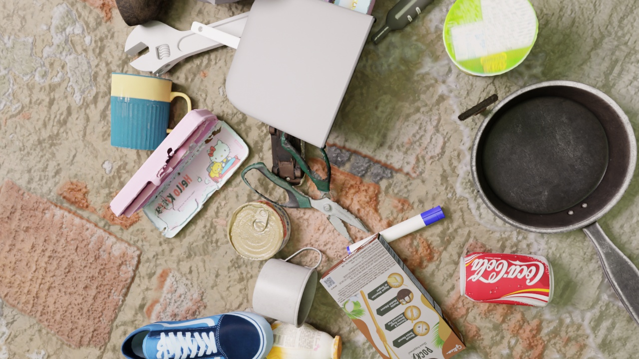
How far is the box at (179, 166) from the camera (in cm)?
67.7
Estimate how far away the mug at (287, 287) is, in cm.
65.2
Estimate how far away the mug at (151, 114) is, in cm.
68.2
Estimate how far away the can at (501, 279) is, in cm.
58.6
